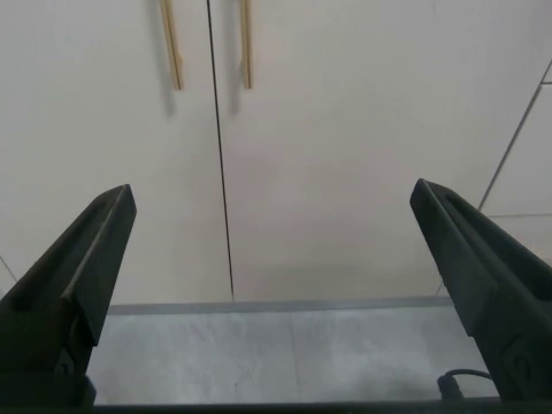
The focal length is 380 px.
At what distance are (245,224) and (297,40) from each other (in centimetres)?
26.5

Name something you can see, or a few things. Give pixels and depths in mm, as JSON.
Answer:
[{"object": "double cabinet doors", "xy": [225, 138], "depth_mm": 463}]

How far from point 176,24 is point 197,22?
0.02 m

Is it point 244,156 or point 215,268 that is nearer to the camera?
point 244,156

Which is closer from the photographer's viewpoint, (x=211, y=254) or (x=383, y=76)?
(x=383, y=76)

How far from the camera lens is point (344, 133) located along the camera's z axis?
477 mm

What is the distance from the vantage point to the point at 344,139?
18.96 inches

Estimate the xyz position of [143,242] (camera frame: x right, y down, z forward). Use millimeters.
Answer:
(-204, 54, 560)

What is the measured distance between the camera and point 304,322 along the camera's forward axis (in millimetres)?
763

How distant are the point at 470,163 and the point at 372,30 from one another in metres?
0.24

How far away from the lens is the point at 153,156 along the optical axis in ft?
1.53

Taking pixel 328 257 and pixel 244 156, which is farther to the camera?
pixel 328 257

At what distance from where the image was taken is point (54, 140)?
441mm

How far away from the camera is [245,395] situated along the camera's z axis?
2.197 ft

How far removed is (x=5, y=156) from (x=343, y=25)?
0.43 m

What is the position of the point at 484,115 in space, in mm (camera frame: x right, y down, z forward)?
(256, -113, 482)

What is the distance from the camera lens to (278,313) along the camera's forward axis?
77.5 cm

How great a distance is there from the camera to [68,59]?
38.4cm
